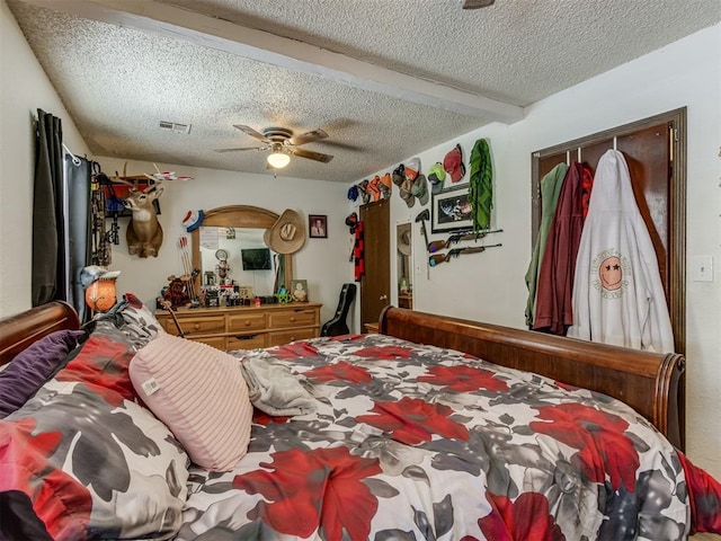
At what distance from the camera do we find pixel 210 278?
13.9ft

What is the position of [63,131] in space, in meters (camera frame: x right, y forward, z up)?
(-1.96, 2.46, 0.92)

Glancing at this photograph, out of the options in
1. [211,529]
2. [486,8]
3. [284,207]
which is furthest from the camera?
[284,207]

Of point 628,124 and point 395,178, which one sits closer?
point 628,124

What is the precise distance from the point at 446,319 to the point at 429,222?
1.50m

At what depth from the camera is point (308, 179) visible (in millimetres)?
4734

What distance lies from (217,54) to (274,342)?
9.64 feet

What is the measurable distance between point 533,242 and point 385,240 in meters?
1.89

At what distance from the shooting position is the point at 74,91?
231 centimetres

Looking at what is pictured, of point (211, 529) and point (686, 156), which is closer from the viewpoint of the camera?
point (211, 529)

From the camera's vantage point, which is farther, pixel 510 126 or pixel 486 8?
pixel 510 126

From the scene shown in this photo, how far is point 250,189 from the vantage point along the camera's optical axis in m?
4.43

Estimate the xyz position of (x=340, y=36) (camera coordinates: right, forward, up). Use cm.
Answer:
(-10, 186, 117)

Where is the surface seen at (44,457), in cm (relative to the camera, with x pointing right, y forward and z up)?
(-52, 61, -31)

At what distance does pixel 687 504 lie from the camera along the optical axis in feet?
3.68

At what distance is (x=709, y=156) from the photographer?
1807mm

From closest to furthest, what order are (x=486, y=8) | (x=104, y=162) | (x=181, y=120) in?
(x=486, y=8) < (x=181, y=120) < (x=104, y=162)

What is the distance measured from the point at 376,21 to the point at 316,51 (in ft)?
1.22

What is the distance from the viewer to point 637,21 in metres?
1.74

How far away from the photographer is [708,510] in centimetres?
115

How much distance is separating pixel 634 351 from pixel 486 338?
696 mm

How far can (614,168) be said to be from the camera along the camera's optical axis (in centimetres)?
209

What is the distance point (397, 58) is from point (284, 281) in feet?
10.2
